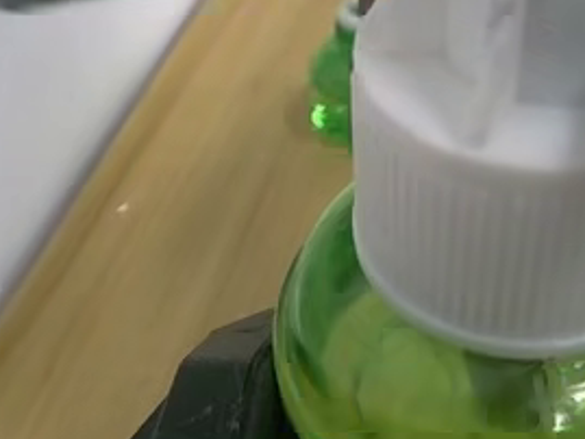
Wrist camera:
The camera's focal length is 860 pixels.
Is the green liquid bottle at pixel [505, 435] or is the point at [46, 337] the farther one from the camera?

Of the green liquid bottle at pixel [505, 435] and the point at [46, 337], the one sitting further away is the point at [46, 337].

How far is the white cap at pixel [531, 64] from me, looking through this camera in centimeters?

The camera is separated from the white cap at pixel [531, 64] by 5.1 centimetres.

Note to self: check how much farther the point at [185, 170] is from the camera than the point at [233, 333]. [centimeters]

The front-to-back separation from the point at [233, 333] back to the point at [185, 170] is 29.6 centimetres.

